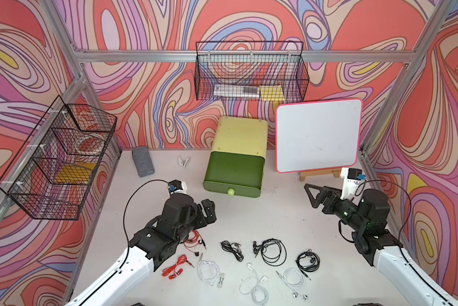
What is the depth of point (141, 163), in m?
1.135
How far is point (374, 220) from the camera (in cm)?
62.3
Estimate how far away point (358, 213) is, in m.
0.659
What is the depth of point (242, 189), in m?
0.855
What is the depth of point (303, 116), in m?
0.988
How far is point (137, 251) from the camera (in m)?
0.529
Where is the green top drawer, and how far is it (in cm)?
(236, 173), 94.0 cm
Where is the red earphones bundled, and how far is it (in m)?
(182, 258), 0.884 m
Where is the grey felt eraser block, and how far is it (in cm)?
(141, 155), 116.6 cm
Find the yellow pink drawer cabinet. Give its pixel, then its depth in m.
(235, 134), 0.973 m
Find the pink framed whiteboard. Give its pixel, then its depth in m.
(315, 135), 1.027 m
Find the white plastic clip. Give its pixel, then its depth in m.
(181, 163), 1.142 m
